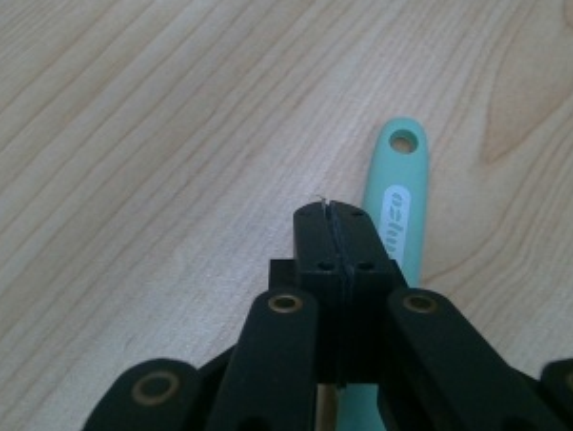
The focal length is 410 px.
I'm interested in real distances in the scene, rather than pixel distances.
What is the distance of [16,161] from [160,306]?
67 millimetres

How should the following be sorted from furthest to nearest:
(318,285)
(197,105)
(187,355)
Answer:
(197,105)
(187,355)
(318,285)

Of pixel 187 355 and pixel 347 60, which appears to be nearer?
pixel 187 355

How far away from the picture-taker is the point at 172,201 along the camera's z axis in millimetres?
122

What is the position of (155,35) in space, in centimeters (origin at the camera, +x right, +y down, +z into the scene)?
(-4.4, -6.1, 13.9)

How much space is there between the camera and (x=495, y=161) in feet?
0.396

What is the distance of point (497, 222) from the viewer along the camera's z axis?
0.116 m

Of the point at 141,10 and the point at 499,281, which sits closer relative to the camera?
the point at 499,281

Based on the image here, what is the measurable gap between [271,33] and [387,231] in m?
0.082

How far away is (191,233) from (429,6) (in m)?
0.107

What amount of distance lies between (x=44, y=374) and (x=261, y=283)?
2.48 inches

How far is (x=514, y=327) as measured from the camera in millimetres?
108

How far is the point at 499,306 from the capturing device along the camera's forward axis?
0.110 metres

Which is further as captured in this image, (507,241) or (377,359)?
(507,241)

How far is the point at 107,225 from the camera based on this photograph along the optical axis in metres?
0.121

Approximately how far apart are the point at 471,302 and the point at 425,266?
0.049 ft

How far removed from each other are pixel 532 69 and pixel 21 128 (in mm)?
163

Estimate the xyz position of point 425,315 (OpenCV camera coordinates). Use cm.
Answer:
(2.3, 1.6, 6.8)

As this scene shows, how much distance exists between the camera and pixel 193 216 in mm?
121

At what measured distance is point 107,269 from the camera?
0.117m

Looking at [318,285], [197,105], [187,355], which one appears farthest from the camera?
[197,105]

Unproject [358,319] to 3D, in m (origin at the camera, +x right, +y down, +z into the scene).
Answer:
(0.014, 0.020, 0.078)

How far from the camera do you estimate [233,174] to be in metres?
0.124
